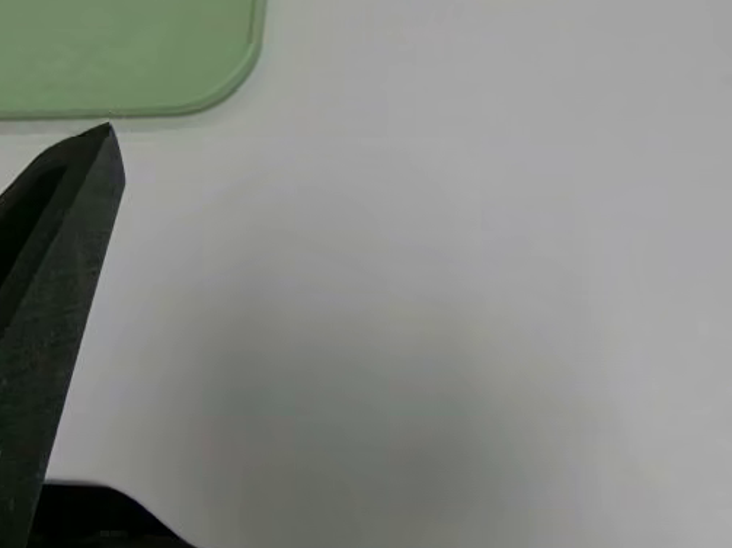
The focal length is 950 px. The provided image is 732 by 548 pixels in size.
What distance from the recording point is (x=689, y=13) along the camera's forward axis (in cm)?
36.8

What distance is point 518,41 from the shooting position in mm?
376

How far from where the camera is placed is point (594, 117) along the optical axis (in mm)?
360

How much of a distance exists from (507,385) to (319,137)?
0.404 feet

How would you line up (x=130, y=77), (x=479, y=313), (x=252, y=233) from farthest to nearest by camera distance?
(x=130, y=77)
(x=252, y=233)
(x=479, y=313)

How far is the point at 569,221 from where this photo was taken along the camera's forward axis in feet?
1.140

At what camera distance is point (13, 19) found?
1.363 ft

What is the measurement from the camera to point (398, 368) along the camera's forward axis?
1.116 ft

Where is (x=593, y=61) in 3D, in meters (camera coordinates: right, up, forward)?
(0.090, 0.085, 0.368)

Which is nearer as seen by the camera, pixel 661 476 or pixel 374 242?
pixel 661 476

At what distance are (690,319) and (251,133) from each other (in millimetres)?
183

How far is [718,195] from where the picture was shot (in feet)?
1.122

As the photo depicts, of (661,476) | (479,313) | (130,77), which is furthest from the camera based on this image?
(130,77)

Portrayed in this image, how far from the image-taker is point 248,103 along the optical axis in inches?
15.16

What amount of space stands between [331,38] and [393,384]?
149 mm

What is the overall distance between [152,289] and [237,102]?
8.5 cm

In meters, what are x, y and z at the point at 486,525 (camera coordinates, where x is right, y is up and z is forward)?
(0.040, -0.083, 0.318)

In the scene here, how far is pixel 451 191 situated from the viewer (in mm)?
359

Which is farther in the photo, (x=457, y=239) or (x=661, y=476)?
(x=457, y=239)

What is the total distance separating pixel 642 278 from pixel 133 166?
0.204 meters

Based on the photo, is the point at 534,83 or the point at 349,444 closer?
the point at 349,444

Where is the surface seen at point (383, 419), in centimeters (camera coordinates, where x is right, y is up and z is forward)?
(0.6, -5.0, 33.5)

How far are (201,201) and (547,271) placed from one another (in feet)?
0.450
